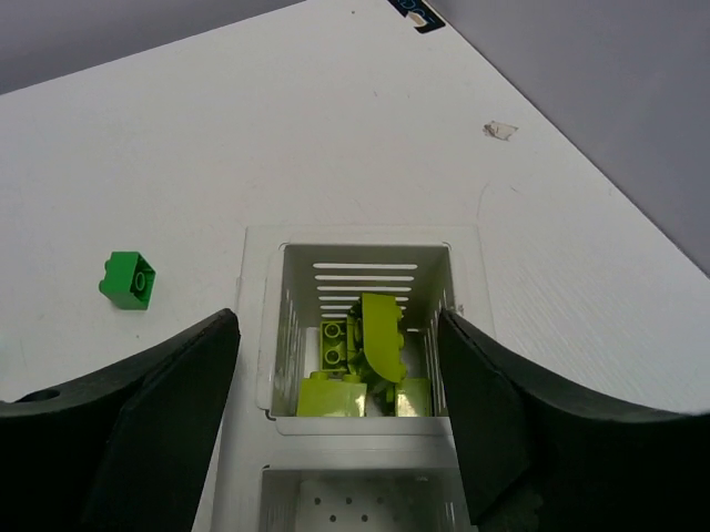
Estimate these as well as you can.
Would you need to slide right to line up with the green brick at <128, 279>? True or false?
False
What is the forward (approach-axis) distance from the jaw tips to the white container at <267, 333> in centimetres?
1 centimeter
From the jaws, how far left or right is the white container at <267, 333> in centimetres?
Left: 3 centimeters
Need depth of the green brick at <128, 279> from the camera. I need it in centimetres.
29 centimeters
